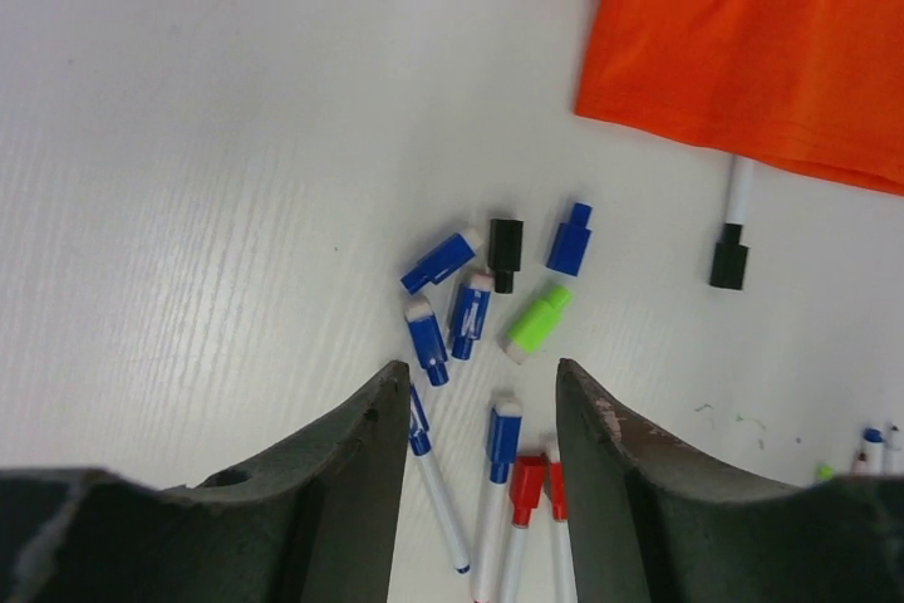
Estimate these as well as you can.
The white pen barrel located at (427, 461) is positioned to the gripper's left.
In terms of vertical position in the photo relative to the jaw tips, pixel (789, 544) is further down.
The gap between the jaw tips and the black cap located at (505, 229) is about 10.5 centimetres.
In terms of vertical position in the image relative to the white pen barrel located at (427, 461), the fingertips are further up.
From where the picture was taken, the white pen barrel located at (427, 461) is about 25.8 centimetres away.
